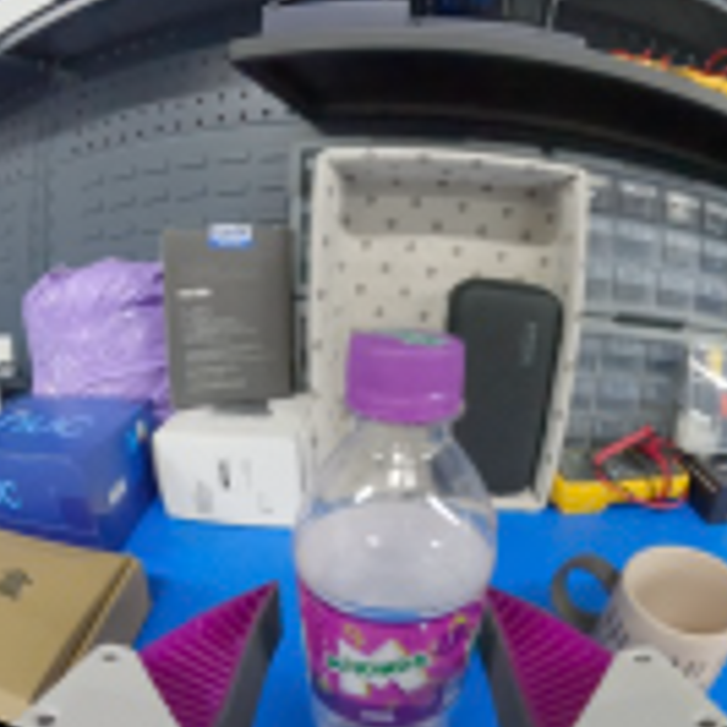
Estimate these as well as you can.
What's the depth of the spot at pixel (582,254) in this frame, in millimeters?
395 millimeters.
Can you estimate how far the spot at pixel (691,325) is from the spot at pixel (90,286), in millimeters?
712 millimeters.
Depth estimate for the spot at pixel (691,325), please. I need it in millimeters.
485 millimeters.
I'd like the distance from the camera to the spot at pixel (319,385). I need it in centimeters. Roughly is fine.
46 centimeters.
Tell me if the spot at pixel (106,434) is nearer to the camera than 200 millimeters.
No.
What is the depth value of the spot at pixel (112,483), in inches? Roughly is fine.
15 inches.
